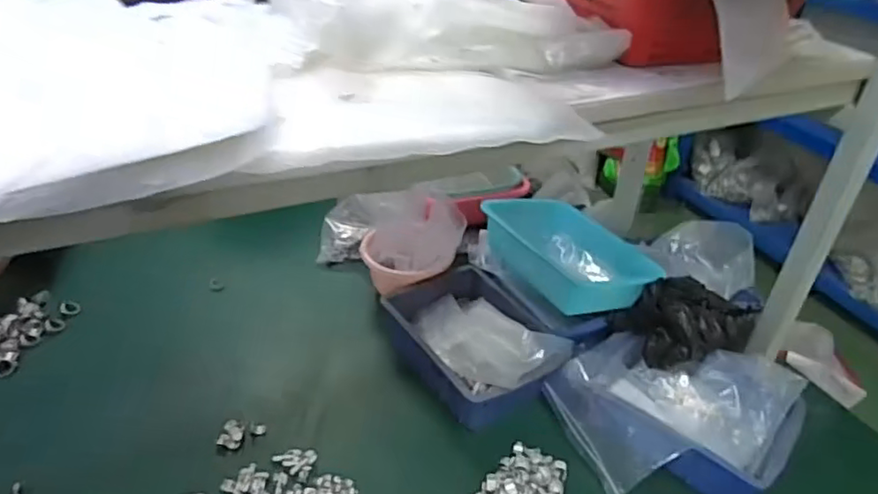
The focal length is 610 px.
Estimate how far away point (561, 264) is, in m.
0.924
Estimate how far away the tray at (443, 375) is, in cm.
88.3
